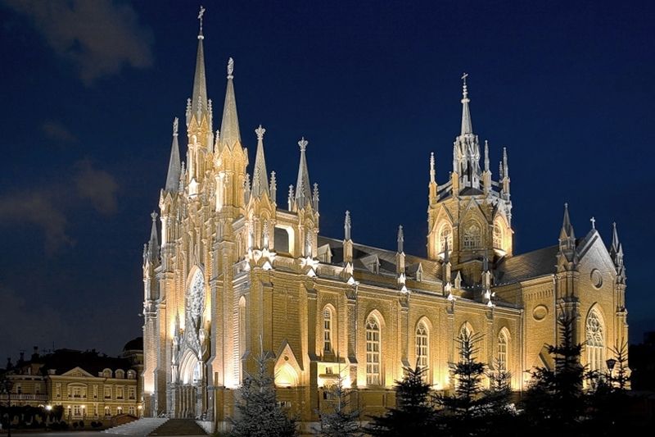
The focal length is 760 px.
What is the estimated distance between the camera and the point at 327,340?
57.1 meters

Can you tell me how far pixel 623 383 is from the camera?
24312mm

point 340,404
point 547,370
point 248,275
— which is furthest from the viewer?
point 248,275

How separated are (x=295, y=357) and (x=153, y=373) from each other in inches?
728

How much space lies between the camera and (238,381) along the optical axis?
172 feet

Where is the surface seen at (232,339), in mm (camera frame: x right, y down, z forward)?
(-6798, 8711, 54438)

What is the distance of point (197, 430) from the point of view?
177ft

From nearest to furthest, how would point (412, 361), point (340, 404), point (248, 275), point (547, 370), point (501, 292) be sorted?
point (547, 370) < point (340, 404) < point (248, 275) < point (412, 361) < point (501, 292)

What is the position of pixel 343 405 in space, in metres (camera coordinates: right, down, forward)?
(0.77, 9.02, 36.59)

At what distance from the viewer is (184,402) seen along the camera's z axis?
5922 cm

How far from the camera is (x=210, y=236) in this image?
58.6 m

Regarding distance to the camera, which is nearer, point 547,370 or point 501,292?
point 547,370

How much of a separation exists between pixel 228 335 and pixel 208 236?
8.42 metres

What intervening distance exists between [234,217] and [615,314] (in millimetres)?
39951

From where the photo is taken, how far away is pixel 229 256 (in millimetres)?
56031

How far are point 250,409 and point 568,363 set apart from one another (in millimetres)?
17598

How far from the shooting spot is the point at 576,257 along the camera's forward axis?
2744 inches

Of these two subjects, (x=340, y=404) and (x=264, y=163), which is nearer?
(x=340, y=404)

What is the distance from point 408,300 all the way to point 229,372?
17.0 meters

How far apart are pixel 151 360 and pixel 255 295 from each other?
18995 mm

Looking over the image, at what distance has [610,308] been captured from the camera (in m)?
73.3

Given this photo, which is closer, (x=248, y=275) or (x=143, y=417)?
(x=248, y=275)

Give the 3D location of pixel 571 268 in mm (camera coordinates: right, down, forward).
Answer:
(22194, 4551, 69000)
